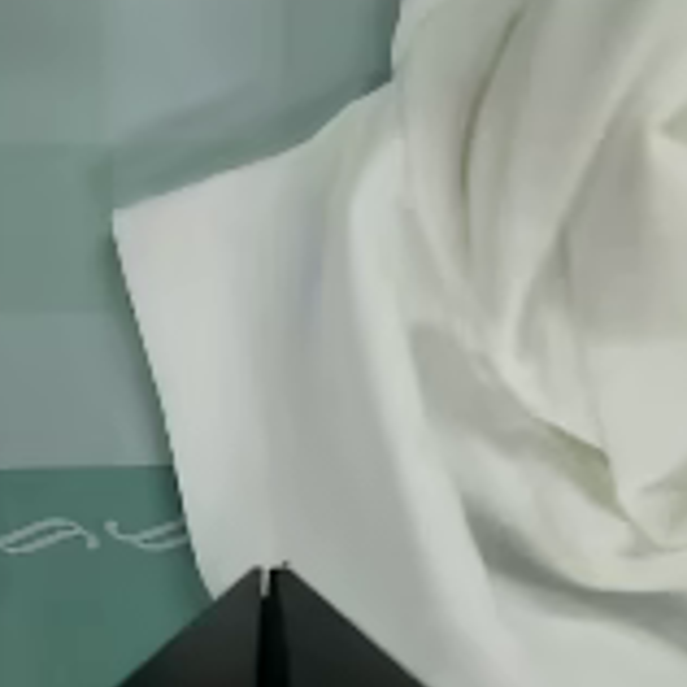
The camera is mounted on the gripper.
How far away from the viewer does the surface at (x=158, y=554) sit? Measure in cm.
Answer:
26.8 cm
I'd like the distance from the camera to the surface at (x=276, y=267). Measure in cm.
Answer:
25.2 cm
At what distance from the camera does the surface at (x=480, y=654) appear? Measure in cm.
Answer:
28.0 cm
what is distance between the surface at (x=276, y=267) and the surface at (x=615, y=615)
Measure in cm.
Answer:
13.9 cm
What's the camera depth reading for the surface at (x=228, y=71)? Measure in cm.
Answer:
23.9 cm
What's the z-distance of the surface at (x=84, y=450) from the camera? Measure in cm.
Answer:
25.9 cm
